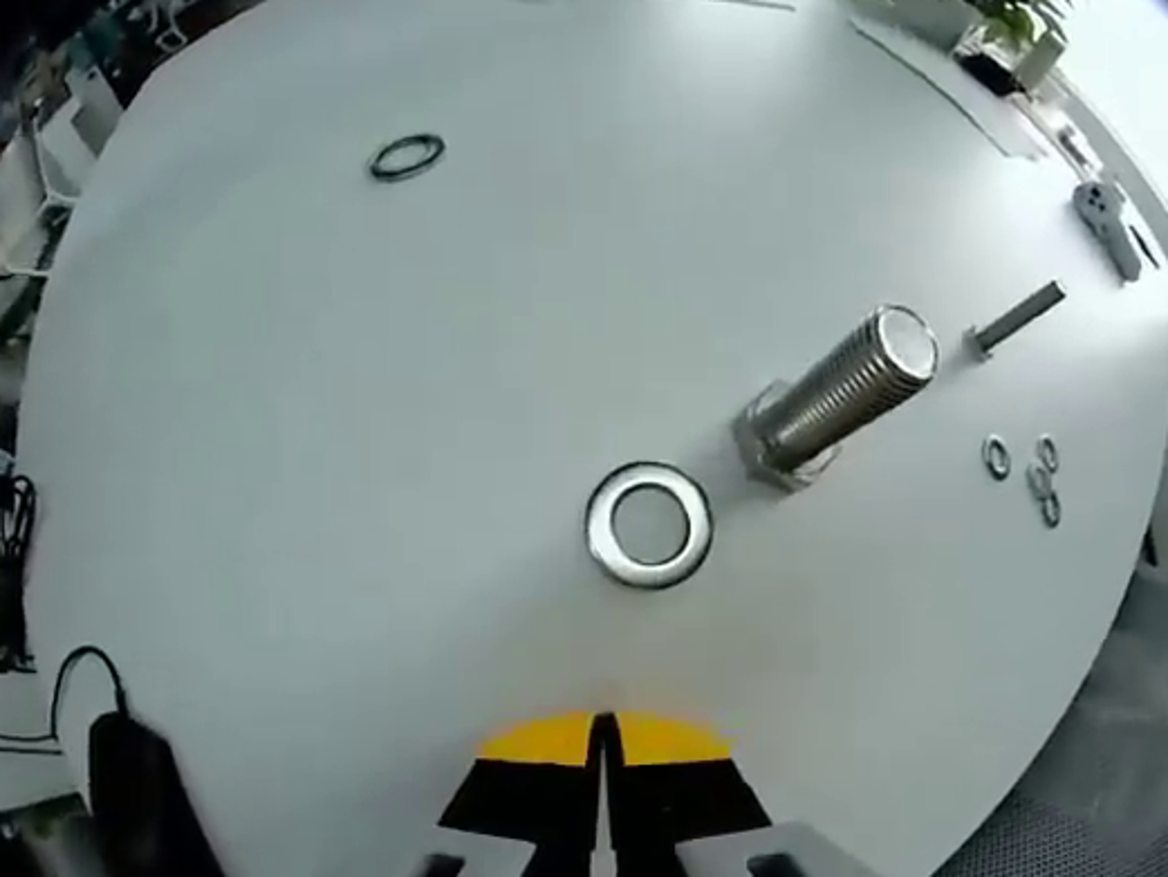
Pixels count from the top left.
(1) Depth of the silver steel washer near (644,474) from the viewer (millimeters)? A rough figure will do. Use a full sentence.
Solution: The depth of the silver steel washer near (644,474) is 135 mm.
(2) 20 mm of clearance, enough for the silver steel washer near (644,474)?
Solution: nope
